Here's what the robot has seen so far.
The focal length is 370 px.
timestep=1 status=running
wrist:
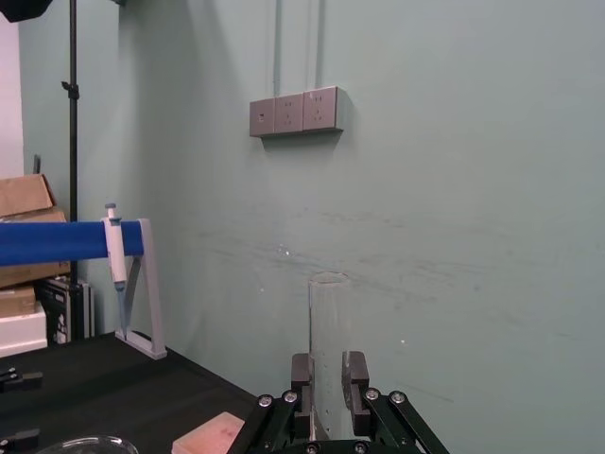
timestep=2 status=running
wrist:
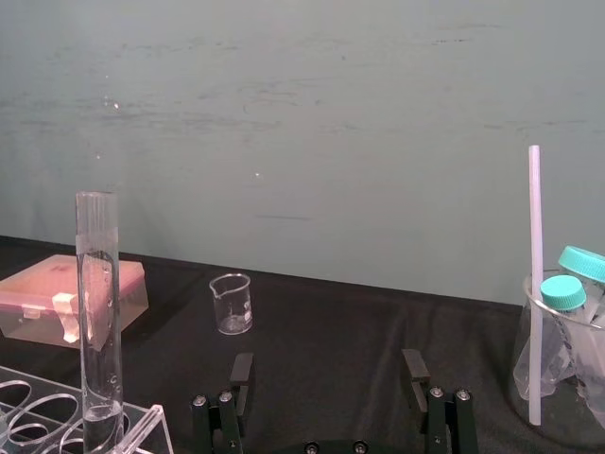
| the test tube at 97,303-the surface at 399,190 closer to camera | The test tube at 97,303. |
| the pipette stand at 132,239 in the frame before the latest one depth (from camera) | 735 mm. |
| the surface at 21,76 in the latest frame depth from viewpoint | 843 mm. |
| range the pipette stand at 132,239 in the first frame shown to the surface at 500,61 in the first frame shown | 746 mm. |
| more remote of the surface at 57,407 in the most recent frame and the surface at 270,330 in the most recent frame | The surface at 270,330 in the most recent frame. |
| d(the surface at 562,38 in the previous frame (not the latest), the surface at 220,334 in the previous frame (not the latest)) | 1052 mm. |
